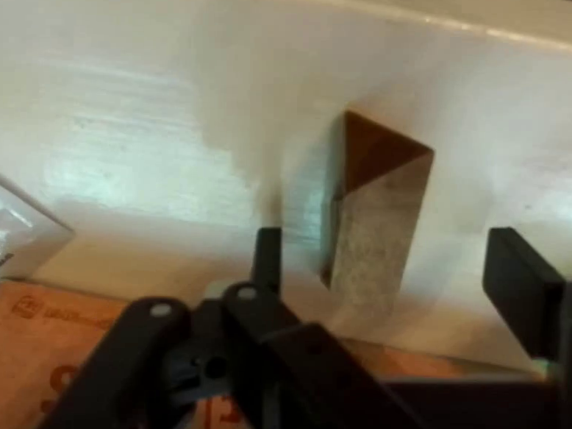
- In the real world, how wide is the brown folded-looking block at (381, 166) (millimetres)?
- 23 millimetres
- Quick one: depth of the brown folded-looking block at (381, 166) (millimetres)?
- 138 millimetres
